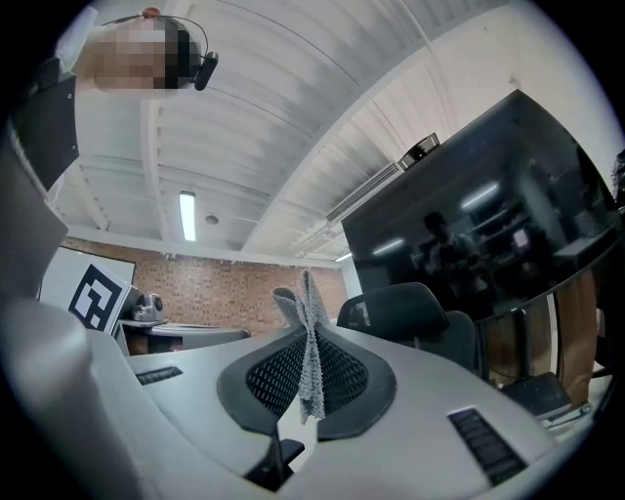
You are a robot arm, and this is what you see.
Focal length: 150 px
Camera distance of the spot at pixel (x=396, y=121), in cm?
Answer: About 130.0 cm.
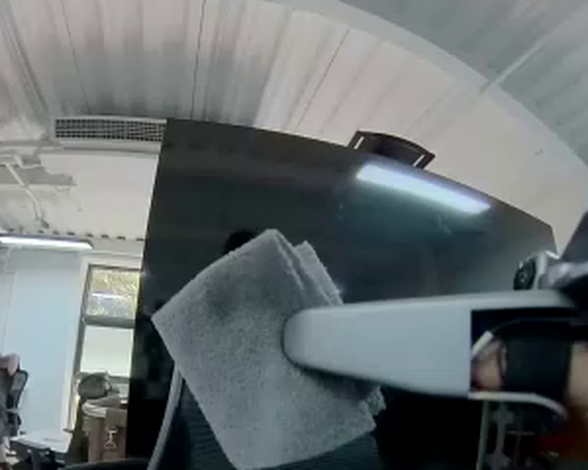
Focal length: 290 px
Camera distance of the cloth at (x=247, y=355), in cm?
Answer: About 12.3 cm.
